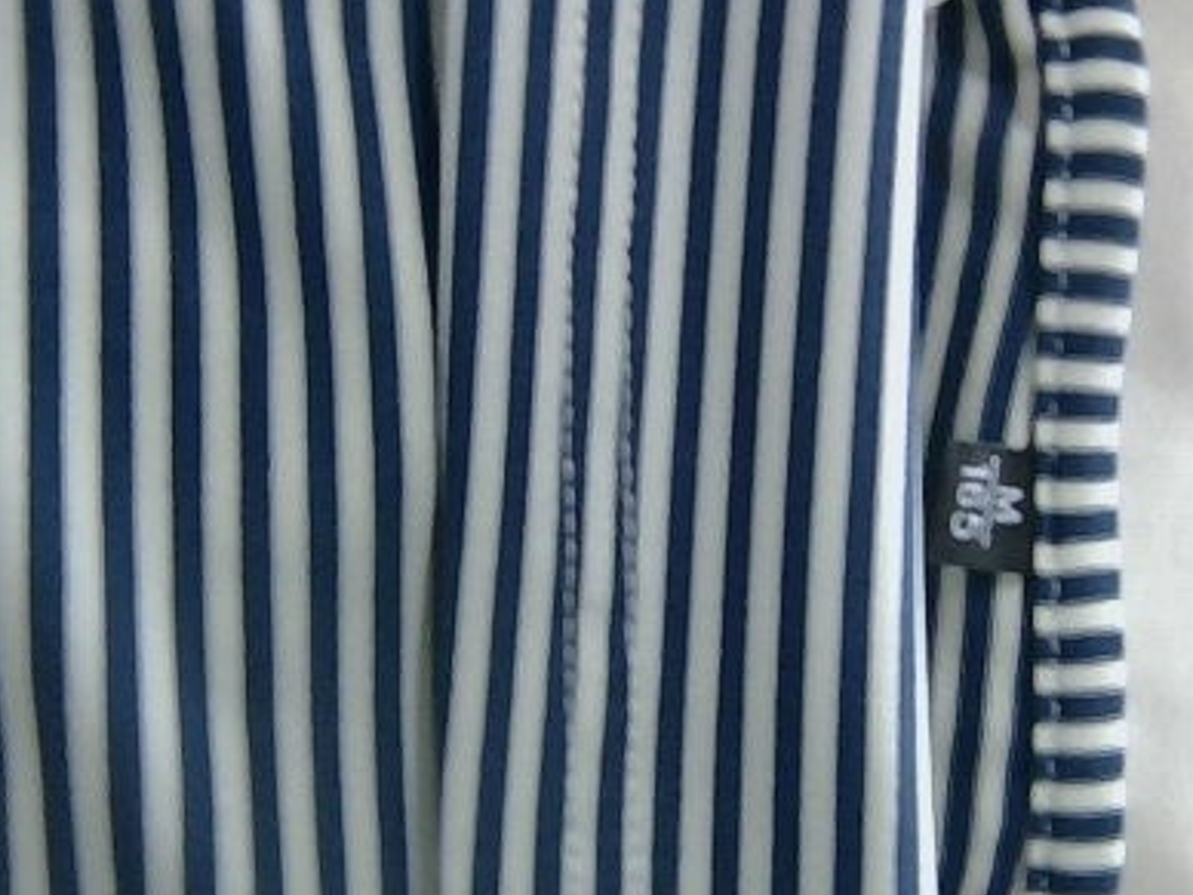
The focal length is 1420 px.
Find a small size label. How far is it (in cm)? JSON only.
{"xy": [982, 487], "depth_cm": 16.0}
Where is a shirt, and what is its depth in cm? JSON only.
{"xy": [361, 742], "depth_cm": 14.7}
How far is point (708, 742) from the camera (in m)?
0.148
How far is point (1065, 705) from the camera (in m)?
0.162
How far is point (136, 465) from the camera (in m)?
0.142
